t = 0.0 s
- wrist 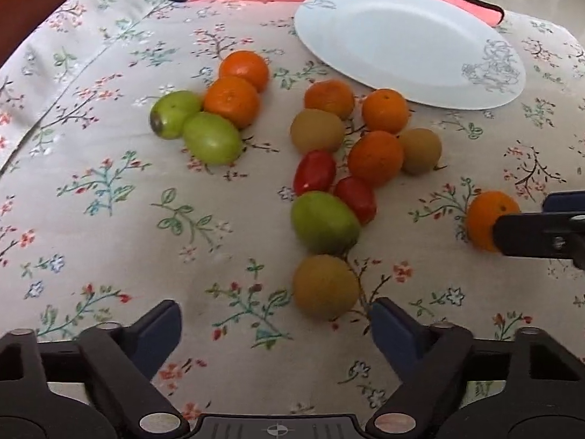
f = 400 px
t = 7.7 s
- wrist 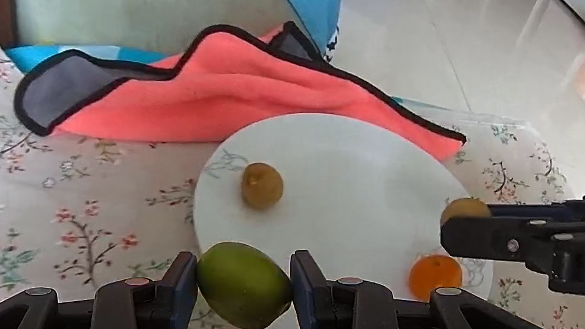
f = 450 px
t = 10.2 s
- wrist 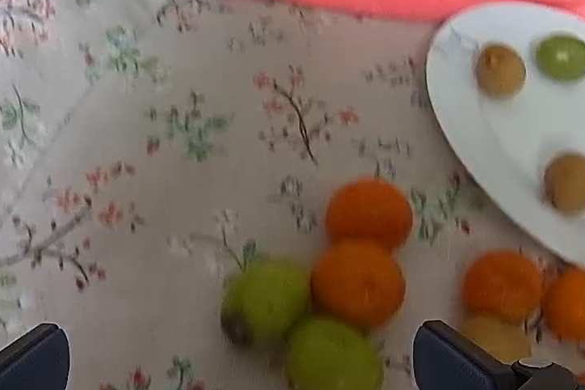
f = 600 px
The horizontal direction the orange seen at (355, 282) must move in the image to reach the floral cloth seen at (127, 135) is left.
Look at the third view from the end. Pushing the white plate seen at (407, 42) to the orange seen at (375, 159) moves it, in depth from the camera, closer
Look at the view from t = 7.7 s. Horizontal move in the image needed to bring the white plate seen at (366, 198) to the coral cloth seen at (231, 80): left.
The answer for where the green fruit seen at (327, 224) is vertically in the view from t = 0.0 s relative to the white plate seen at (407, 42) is down.
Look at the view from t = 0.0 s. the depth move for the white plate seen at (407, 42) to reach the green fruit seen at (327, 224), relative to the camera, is closer
